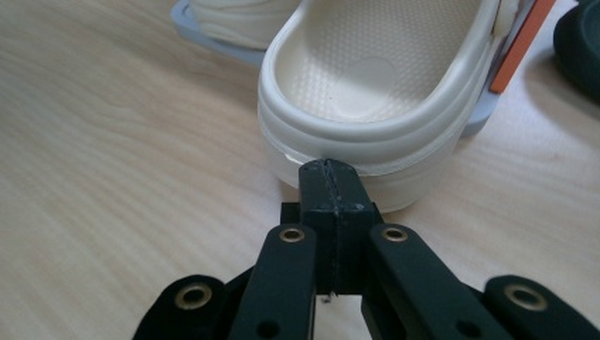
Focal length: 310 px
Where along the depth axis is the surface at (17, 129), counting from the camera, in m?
0.206 metres
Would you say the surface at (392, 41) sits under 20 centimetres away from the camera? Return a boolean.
true
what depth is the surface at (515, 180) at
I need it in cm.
15.3 centimetres
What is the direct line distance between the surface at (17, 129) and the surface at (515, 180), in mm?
305 millimetres
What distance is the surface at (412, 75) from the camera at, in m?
0.131 metres
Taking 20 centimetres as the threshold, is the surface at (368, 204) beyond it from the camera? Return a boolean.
false
